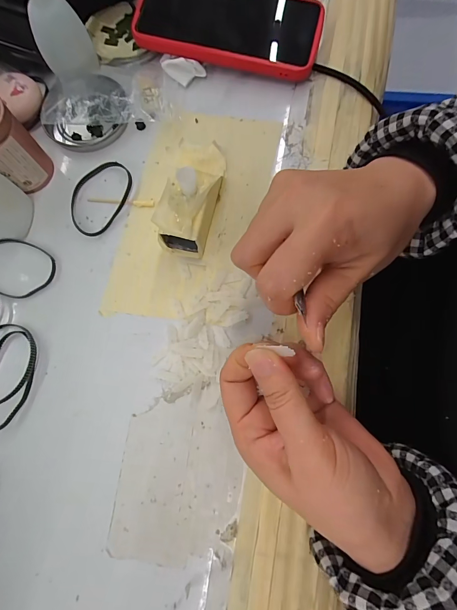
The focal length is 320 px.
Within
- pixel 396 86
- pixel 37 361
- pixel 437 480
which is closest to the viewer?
pixel 437 480

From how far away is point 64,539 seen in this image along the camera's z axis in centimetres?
21.6

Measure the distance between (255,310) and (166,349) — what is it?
0.07 metres

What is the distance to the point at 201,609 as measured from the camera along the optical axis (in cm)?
20.2

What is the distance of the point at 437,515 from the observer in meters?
0.17

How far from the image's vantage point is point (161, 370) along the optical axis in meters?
0.24

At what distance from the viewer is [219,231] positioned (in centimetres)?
26.6

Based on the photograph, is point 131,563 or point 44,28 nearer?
point 131,563

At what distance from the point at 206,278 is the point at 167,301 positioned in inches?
1.40

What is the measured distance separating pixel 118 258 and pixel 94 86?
17.5cm

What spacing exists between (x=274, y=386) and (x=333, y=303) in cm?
5.2

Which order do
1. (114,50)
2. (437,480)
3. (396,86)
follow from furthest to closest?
1. (396,86)
2. (114,50)
3. (437,480)

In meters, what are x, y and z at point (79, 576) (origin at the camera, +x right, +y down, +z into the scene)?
(-0.099, 0.180, 0.210)

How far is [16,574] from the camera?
0.21 m

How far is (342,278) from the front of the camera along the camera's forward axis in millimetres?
169

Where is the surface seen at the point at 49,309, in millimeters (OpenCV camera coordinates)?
(-143, 4, 254)

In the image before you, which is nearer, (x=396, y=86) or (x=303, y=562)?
(x=303, y=562)

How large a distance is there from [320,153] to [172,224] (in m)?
0.15

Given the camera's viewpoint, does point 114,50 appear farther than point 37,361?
Yes

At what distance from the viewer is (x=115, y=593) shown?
207 mm

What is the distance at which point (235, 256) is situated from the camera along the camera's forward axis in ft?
0.59

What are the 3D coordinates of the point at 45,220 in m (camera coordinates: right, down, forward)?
(-0.158, -0.073, 0.274)

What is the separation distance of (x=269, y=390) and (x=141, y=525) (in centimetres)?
14.2
